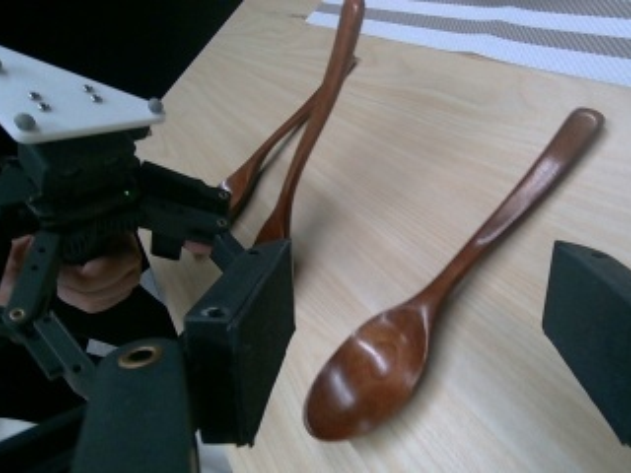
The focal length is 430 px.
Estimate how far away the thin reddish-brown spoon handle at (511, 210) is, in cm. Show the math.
Real size ≈ 11.0 cm
Edge pixels: (430, 306), (596, 111)
Size in pixels = √((596 − 430)² + (306 − 111)²) = 256 px
Distance = focal length × real size / size in pixels = 430 × 11.0 / 256 = 18.5 cm
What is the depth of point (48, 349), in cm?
18.1
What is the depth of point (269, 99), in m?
0.38
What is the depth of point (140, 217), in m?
0.24
